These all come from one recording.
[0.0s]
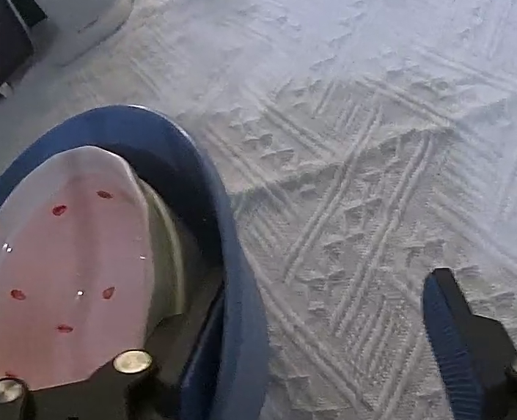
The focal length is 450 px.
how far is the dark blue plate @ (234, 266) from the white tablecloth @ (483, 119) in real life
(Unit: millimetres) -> Around 129 mm, point to point.
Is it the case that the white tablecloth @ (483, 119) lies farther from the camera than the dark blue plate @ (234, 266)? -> yes
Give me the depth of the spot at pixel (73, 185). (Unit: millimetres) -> 155 mm, roughly.
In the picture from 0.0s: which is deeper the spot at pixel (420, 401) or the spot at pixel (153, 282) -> It would be the spot at pixel (420, 401).
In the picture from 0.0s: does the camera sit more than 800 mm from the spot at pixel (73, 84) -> no
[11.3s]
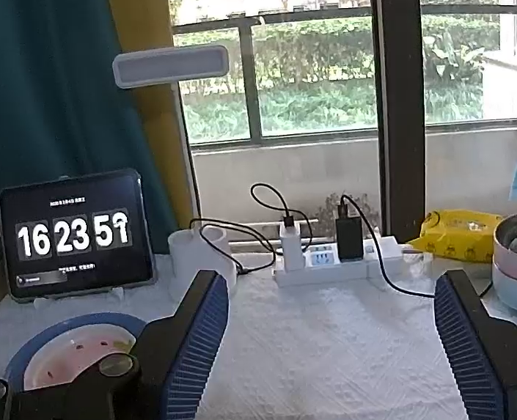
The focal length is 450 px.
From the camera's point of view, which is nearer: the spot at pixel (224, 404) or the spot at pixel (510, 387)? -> Looks like the spot at pixel (510, 387).
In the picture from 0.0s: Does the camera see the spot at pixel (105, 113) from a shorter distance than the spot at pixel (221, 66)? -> yes
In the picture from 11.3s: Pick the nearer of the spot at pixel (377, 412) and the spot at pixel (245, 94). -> Looks like the spot at pixel (377, 412).
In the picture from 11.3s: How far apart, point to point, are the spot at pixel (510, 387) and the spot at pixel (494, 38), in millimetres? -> Approximately 2330 mm.
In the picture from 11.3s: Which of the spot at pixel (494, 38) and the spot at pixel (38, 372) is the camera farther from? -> Looks like the spot at pixel (494, 38).
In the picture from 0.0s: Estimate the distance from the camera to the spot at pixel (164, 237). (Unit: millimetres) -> 124 mm or so.
